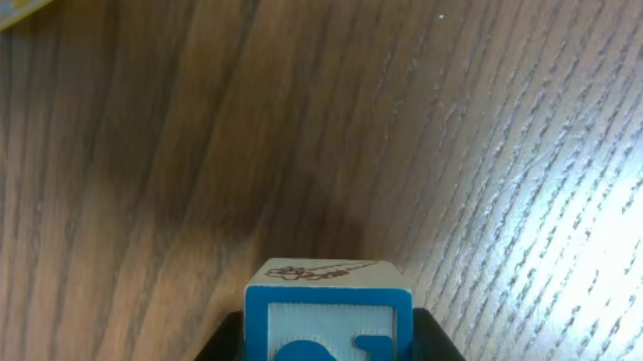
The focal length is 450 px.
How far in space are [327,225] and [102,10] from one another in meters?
0.082

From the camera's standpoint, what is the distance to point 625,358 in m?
0.114

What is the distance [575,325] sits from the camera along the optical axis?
0.114 metres

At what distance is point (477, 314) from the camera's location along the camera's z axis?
119 mm

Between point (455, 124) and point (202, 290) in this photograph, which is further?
point (202, 290)

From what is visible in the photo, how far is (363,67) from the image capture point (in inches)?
4.24

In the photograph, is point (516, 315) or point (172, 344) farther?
point (172, 344)

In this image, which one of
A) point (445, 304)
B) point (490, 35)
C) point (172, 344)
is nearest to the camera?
point (490, 35)

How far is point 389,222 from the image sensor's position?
0.385ft

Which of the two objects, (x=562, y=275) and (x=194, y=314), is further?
(x=194, y=314)

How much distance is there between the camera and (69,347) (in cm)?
15.6

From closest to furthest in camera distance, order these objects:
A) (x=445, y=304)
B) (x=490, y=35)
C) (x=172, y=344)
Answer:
(x=490, y=35) < (x=445, y=304) < (x=172, y=344)

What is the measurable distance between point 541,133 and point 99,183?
0.121 m

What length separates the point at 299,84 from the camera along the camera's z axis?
112mm

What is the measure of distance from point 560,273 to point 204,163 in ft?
0.315

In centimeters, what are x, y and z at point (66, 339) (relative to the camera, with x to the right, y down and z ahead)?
(-8.8, 5.5, 15.5)

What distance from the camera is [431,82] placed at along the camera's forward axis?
4.15 inches

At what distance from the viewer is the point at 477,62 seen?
4.02 inches

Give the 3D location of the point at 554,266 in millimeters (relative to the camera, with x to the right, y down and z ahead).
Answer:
(57, 21, 111)

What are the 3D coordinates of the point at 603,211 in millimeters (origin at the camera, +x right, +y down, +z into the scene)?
(66, 7, 105)

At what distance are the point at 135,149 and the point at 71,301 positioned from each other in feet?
0.203

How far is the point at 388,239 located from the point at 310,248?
0.85 inches
